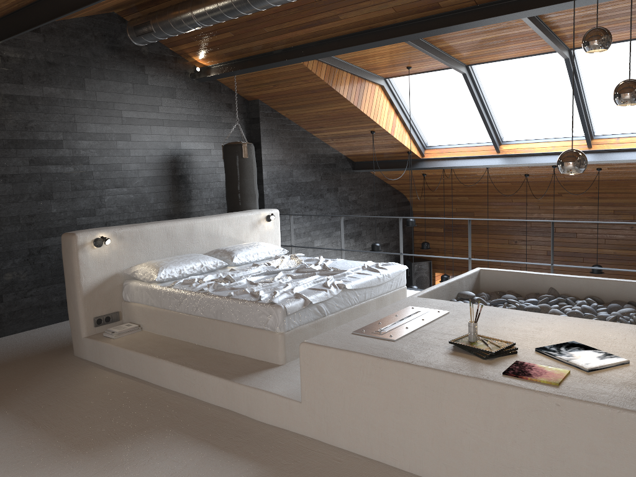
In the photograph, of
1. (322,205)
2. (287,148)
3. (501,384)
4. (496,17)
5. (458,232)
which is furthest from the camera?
(458,232)

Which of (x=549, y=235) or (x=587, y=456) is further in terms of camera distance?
(x=549, y=235)

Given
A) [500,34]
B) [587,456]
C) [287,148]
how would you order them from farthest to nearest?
[287,148]
[500,34]
[587,456]

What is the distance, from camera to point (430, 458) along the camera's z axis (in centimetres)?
275

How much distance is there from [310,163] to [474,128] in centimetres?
269

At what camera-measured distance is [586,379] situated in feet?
8.11

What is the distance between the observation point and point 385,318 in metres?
3.59

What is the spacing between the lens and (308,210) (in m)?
9.23

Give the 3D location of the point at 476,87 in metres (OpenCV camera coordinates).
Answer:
(2.22, -2.11, 7.74)

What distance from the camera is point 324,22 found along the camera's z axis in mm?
5842

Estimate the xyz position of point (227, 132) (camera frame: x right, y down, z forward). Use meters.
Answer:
(-1.31, -1.52, 8.01)

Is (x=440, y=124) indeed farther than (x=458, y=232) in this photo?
No

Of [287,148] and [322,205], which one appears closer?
[287,148]

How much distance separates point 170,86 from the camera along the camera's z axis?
7165 millimetres

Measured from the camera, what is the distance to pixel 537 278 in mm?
4800

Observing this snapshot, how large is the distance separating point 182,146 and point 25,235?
2.35m

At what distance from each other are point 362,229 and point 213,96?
405 cm

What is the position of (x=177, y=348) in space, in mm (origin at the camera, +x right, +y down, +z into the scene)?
(-1116, 879, 4369)

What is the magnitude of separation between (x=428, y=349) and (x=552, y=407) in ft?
2.47

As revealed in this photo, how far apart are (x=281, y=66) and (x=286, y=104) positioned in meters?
1.53

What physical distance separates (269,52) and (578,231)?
6.63 meters

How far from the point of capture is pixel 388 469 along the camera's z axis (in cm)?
287

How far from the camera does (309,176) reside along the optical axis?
9.22 metres
